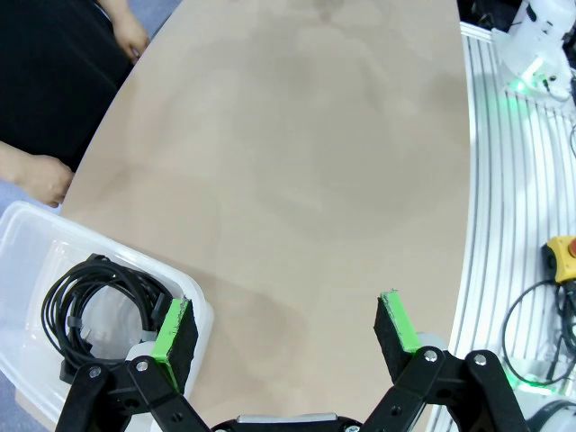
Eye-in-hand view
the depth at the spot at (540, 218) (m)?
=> Depth: 0.508 m.
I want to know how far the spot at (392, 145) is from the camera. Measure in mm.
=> I'd say 423 mm.
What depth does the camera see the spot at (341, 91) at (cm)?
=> It's about 46.0 cm away.
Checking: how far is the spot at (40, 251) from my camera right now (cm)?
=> 38.9 cm from the camera.
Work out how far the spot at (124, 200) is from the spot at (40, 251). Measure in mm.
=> ~161 mm
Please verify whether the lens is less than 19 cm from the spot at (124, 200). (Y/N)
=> N
